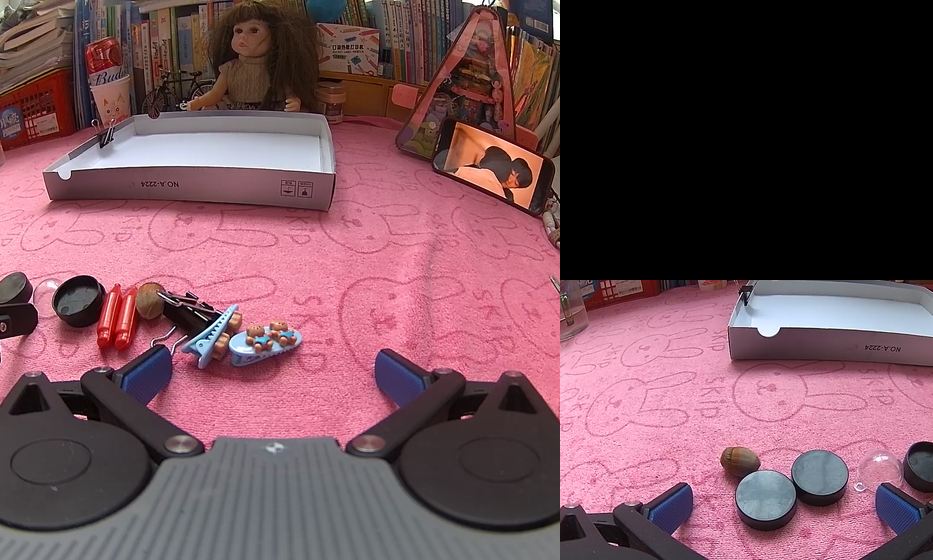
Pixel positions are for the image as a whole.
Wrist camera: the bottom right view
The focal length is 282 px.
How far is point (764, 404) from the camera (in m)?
0.221
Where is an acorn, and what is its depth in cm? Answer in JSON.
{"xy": [740, 461], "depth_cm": 16.0}
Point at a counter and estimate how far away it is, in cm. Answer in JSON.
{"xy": [643, 392], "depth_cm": 23.5}
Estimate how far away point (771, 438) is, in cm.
19.4
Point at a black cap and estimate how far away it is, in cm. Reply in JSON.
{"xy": [929, 466], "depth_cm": 16.2}
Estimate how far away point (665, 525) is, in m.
0.110
